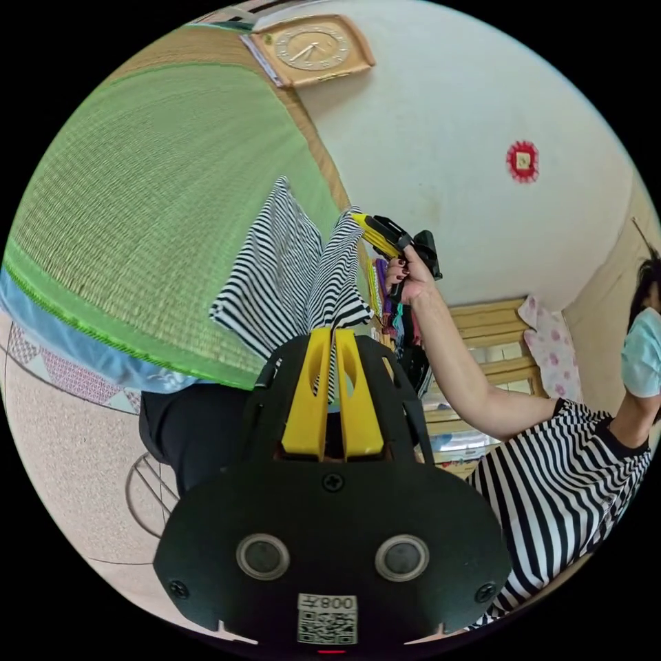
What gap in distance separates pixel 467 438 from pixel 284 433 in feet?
5.953

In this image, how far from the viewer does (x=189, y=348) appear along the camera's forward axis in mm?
136

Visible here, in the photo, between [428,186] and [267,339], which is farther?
[428,186]

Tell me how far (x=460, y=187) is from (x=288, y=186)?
0.907 metres

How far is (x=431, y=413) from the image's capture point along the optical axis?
1409 millimetres

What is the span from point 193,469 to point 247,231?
0.913 ft

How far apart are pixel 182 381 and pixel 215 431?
5.9 centimetres

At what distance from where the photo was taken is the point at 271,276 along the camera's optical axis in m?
0.239

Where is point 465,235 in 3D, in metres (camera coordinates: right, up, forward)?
(0.808, 0.622, 0.925)

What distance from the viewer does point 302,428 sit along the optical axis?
0.222 feet

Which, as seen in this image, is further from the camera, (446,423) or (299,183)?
(446,423)

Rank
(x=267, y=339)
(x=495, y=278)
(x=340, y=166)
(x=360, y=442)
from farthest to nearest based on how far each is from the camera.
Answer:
(x=495, y=278)
(x=340, y=166)
(x=267, y=339)
(x=360, y=442)

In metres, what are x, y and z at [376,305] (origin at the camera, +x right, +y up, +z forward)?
(0.250, 0.183, 1.090)

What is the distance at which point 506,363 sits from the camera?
1.276m

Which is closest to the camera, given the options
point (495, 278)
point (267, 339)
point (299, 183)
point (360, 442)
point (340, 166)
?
point (360, 442)

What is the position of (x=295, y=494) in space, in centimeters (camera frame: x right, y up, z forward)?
(-1.1, -4.4, 4.4)

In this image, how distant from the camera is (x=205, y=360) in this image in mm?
148

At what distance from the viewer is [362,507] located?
41 mm

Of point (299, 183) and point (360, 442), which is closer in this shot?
point (360, 442)

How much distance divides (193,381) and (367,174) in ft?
3.275

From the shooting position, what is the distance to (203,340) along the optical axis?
0.490 feet

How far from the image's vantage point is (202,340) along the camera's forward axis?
148 millimetres
